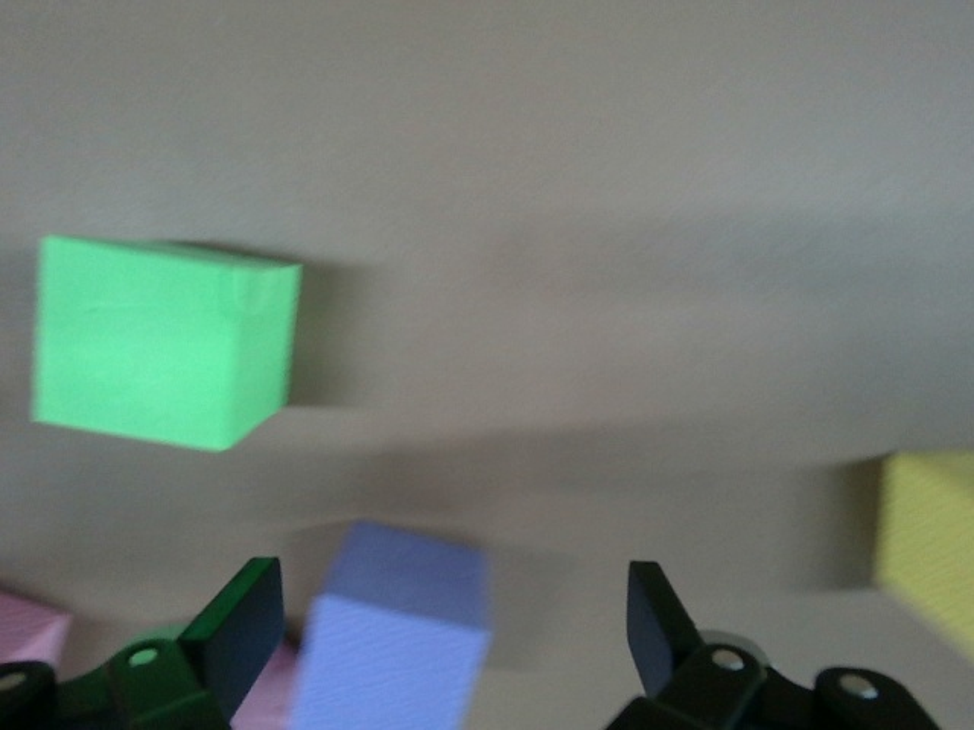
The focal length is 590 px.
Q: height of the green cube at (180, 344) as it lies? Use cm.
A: Around 5.9 cm.
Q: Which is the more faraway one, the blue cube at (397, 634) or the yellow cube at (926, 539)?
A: The yellow cube.
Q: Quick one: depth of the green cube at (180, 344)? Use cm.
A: Around 18.4 cm.
